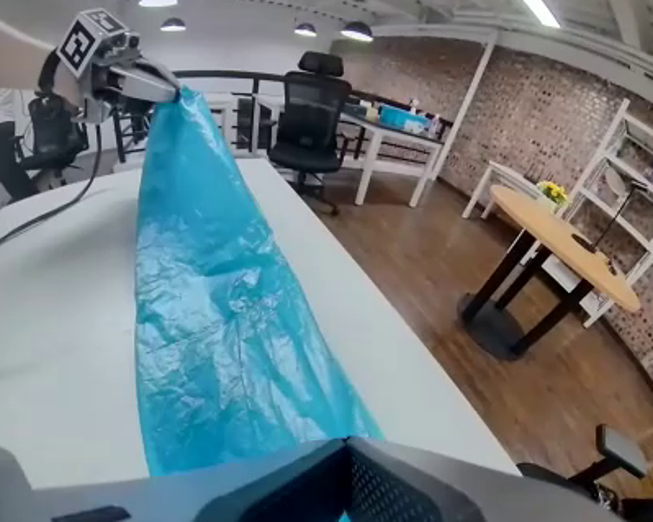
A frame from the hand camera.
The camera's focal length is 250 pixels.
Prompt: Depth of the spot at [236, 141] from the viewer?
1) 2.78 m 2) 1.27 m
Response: 1

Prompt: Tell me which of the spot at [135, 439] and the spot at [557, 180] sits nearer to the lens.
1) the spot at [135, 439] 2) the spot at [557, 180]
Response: 1

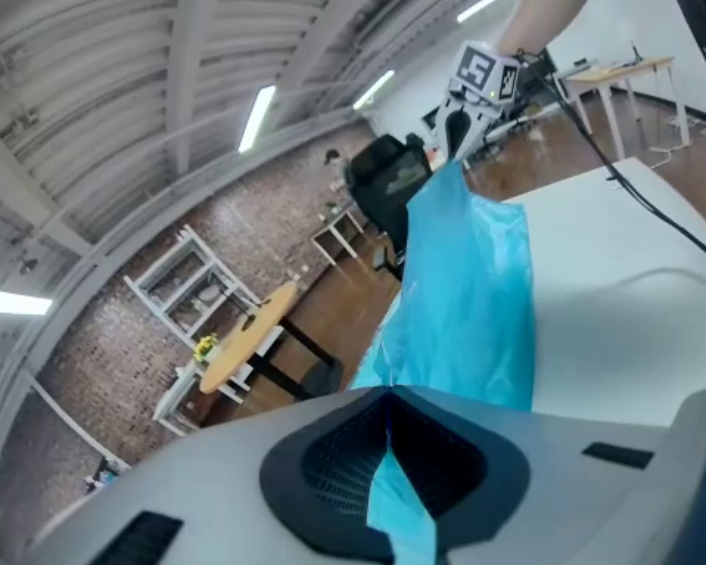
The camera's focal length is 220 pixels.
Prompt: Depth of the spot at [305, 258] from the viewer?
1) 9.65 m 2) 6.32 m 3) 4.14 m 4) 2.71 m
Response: 3

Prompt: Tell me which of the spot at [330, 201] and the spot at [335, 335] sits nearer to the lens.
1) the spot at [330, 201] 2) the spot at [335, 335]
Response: 2

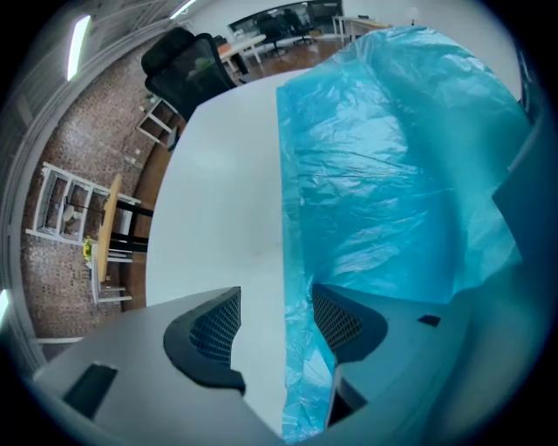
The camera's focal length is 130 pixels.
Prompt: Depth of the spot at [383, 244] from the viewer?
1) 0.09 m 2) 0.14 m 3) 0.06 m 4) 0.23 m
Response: 1

